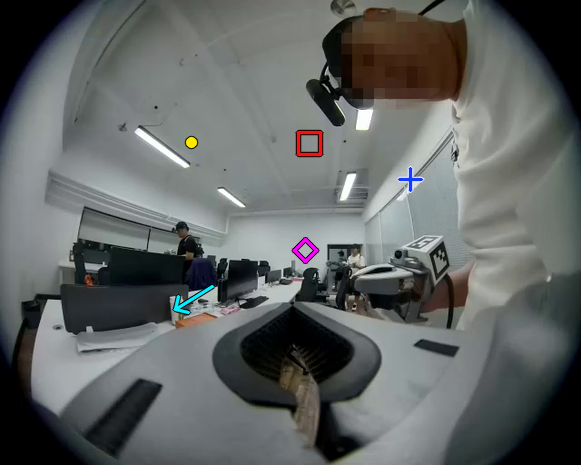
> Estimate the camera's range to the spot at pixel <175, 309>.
It's roughly 66 centimeters from the lens.
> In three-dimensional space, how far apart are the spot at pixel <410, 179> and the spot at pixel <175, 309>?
Around 304 centimeters.
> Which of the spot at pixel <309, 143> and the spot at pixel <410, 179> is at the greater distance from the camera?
My answer is the spot at pixel <309, 143>.
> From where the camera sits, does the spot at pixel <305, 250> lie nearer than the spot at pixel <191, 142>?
No.
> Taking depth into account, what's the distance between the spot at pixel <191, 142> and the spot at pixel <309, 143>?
Straight line: 254 centimeters.
